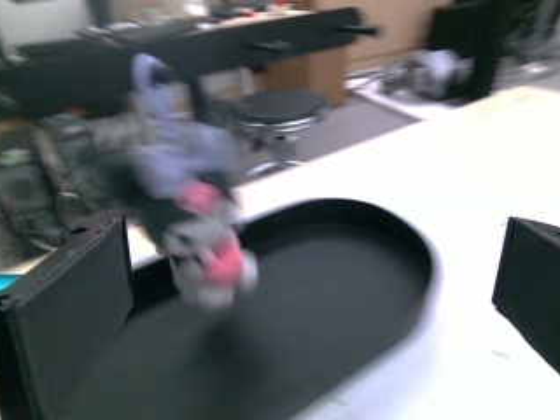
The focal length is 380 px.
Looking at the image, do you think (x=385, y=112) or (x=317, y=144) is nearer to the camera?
(x=317, y=144)

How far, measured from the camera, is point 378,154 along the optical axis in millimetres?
540

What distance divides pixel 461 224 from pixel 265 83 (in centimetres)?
257.4

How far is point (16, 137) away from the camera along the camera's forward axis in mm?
1420

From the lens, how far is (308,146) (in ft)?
7.023

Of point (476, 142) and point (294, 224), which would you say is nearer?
point (294, 224)

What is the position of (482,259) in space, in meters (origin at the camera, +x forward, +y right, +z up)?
(0.330, 0.175, -0.043)

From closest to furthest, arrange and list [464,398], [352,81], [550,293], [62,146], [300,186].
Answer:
[550,293]
[464,398]
[300,186]
[62,146]
[352,81]

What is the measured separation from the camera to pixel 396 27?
9.757 ft

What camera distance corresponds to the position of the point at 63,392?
0.065 meters

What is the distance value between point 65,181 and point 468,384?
1601 millimetres

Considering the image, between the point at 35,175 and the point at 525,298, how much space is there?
4.844 feet

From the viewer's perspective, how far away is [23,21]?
2360 millimetres

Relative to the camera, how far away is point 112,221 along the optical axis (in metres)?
0.087

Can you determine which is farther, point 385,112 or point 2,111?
point 385,112

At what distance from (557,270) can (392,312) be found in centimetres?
21.9

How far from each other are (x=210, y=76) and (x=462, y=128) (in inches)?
17.96

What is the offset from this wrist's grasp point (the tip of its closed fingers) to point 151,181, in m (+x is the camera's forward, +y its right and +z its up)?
(0.076, -0.073, 0.022)

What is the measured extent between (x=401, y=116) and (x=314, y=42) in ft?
7.586

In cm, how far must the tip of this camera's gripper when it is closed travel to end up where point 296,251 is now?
23.8

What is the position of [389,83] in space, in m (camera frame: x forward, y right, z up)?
(2.573, 0.740, 0.859)

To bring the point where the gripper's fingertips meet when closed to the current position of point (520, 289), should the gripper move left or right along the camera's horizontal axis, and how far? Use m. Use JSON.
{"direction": "right", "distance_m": 0.048}

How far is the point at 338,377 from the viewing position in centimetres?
22.8

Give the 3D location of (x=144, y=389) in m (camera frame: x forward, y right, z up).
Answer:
(0.244, -0.088, -0.116)

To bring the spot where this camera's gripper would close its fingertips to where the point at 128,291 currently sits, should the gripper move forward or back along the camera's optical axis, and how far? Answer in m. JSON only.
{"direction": "back", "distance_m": 0.022}

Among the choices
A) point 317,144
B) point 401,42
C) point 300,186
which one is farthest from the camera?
point 401,42

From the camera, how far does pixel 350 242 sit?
355mm
